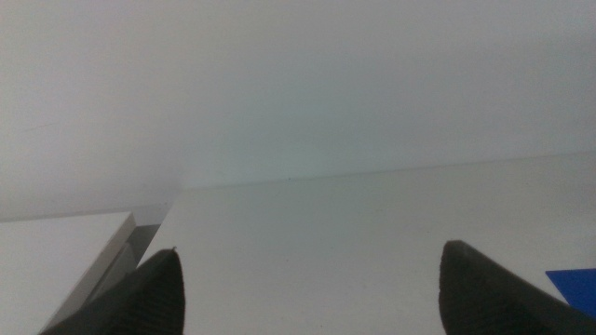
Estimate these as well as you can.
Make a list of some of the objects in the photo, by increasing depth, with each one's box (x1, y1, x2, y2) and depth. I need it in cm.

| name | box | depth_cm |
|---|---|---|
| blue flat object | [546, 269, 596, 318] | 38.1 |
| white cabinet | [144, 154, 596, 335] | 46.7 |
| white cabinet | [0, 213, 135, 334] | 50.4 |

